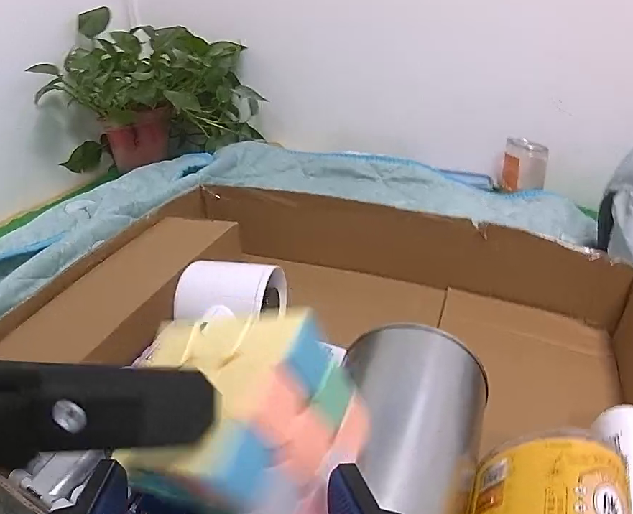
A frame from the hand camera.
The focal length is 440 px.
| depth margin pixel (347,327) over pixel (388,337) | 15.2 cm |
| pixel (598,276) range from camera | 34.9 cm |
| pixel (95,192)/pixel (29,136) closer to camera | pixel (95,192) |
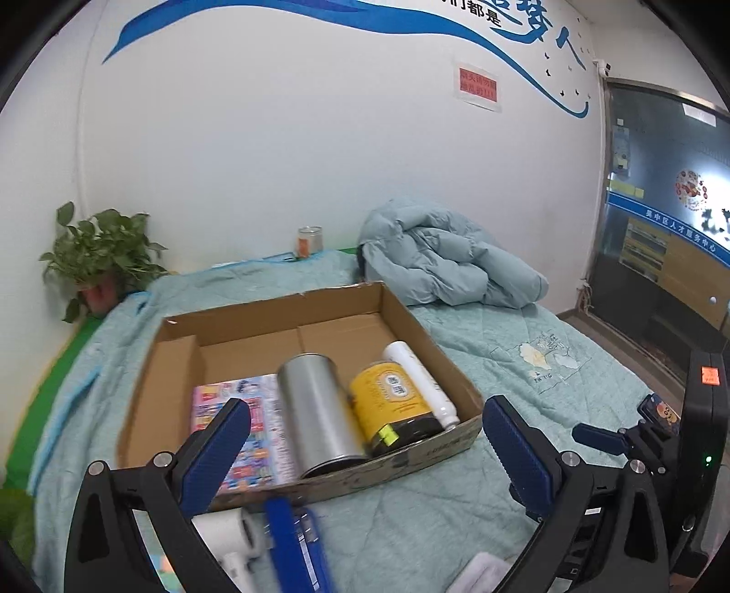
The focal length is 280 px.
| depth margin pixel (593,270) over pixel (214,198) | 107.7 cm |
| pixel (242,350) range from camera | 50.3 cm |
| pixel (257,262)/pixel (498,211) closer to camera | pixel (257,262) |
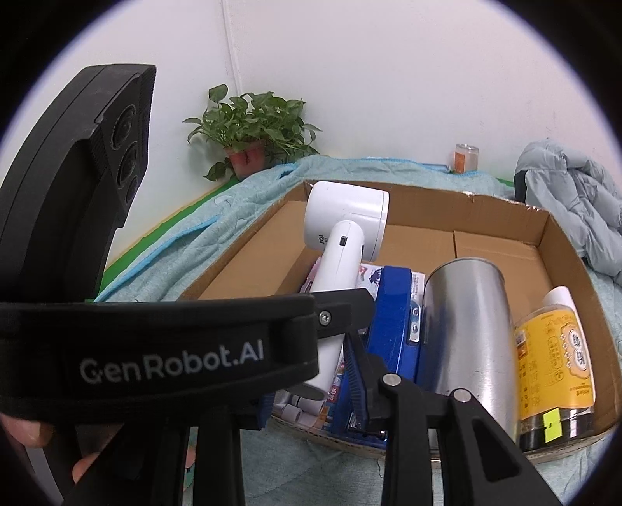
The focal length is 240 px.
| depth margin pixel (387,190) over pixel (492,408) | 27.9 cm |
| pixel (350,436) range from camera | 11.4 cm |
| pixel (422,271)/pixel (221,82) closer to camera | pixel (422,271) |
